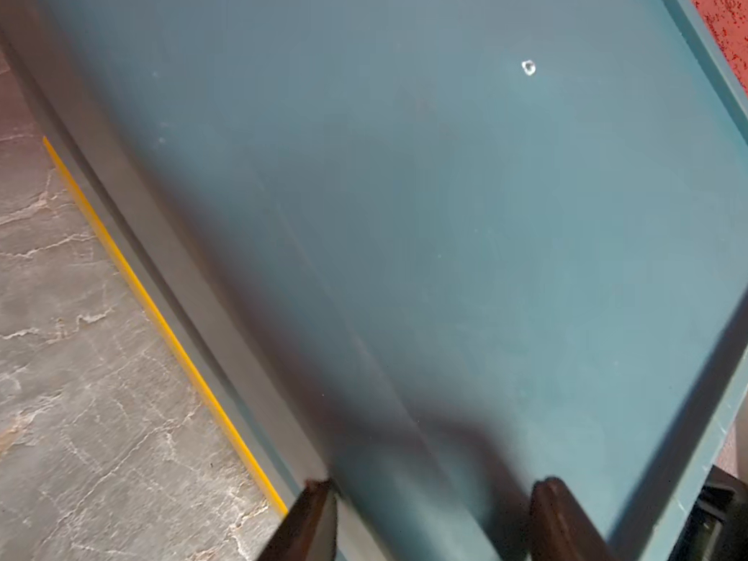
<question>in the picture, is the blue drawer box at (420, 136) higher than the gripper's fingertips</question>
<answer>yes</answer>
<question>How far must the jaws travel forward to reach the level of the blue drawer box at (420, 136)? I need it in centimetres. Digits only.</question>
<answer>4.4</answer>
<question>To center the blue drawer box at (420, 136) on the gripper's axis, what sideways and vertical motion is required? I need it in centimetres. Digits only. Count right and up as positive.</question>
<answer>-0.3, 5.6</answer>
